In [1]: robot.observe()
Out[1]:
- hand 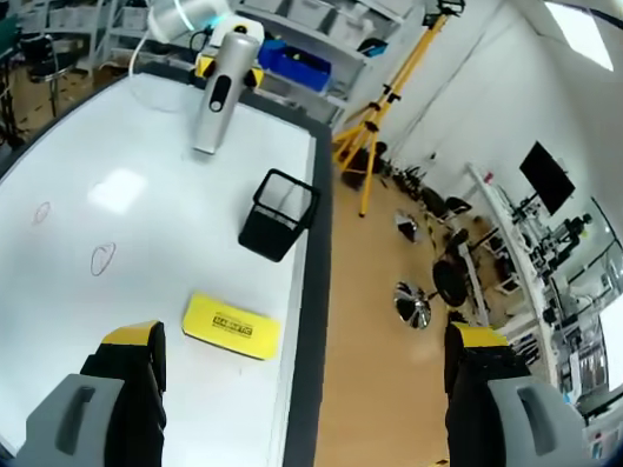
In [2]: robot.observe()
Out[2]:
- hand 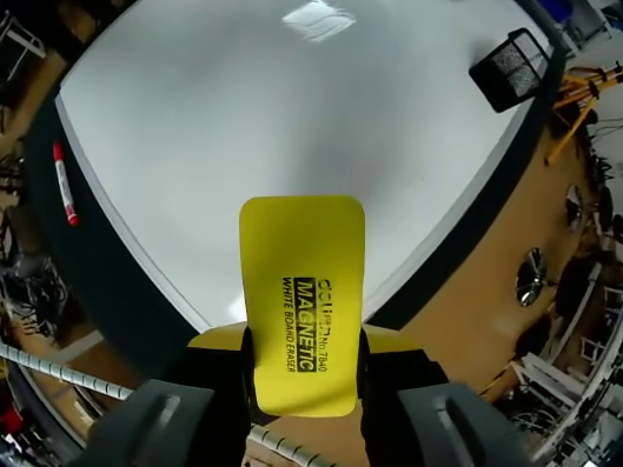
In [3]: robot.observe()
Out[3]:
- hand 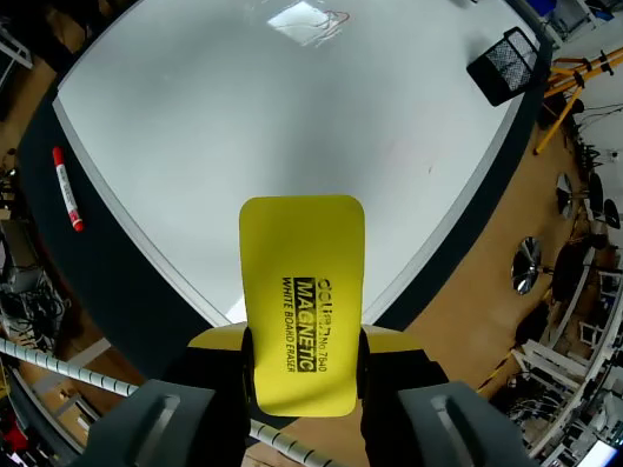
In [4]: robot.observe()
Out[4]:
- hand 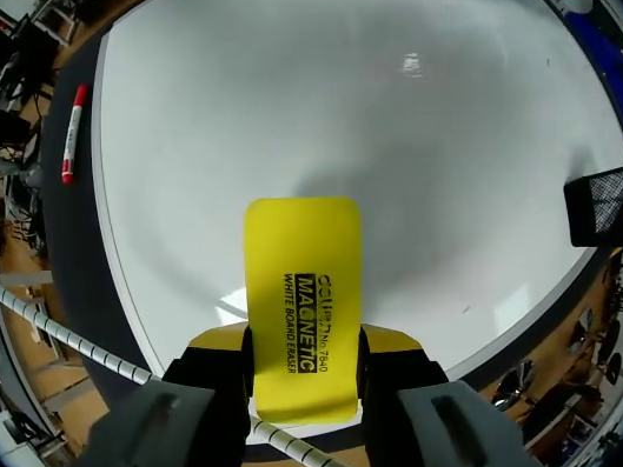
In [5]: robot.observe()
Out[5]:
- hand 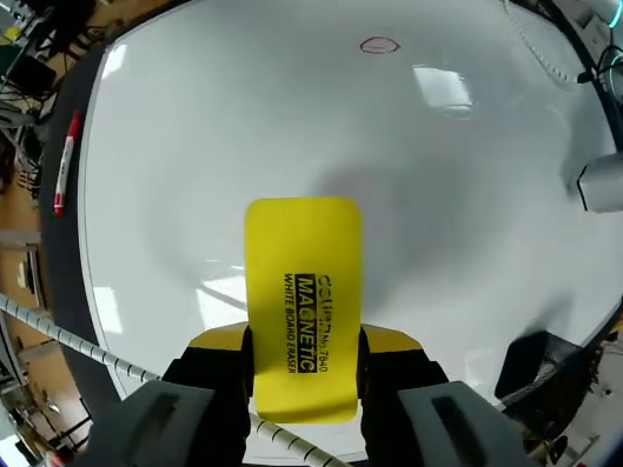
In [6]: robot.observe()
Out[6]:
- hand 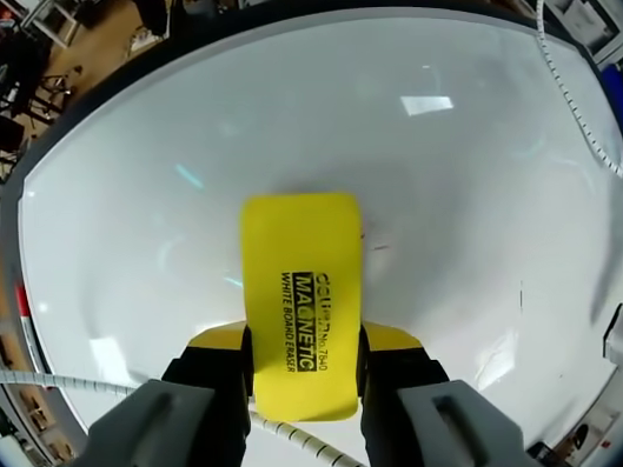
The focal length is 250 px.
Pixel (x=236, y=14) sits 0.13 m from the camera.
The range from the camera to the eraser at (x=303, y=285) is 0.09 m.
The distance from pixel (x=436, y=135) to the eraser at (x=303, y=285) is 0.11 m.
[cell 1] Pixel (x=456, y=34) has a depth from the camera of 1.45 m.
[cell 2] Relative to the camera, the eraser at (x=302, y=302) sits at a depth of 0.09 m.
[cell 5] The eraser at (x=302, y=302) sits 0.09 m from the camera.
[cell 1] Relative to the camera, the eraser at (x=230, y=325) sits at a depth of 0.26 m.
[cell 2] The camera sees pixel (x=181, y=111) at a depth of 0.22 m.
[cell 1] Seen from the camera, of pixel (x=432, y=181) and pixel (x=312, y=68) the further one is pixel (x=432, y=181).
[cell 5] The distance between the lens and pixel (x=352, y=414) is 0.09 m.
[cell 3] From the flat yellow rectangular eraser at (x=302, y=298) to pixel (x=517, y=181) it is 0.37 m.
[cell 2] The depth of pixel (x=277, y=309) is 0.09 m.
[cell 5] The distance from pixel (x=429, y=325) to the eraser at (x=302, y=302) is 0.15 m.
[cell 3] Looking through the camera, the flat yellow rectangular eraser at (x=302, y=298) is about 0.09 m away.
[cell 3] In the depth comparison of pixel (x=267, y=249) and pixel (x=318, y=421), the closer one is pixel (x=267, y=249).
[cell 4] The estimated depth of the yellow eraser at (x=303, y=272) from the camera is 0.10 m.
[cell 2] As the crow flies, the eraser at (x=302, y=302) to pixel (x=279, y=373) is 0.04 m.
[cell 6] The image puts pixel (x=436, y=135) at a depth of 0.13 m.
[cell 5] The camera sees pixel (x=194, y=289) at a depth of 0.19 m.
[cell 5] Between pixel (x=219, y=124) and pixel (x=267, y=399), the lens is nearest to pixel (x=267, y=399).
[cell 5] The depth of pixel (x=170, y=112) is 0.19 m.
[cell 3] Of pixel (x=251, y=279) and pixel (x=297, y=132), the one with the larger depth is pixel (x=297, y=132).
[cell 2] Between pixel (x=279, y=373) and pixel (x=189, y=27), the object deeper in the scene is pixel (x=189, y=27).
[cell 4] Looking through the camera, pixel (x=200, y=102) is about 0.17 m away.
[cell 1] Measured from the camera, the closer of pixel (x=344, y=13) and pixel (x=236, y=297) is pixel (x=236, y=297).
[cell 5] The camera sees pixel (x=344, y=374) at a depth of 0.09 m.
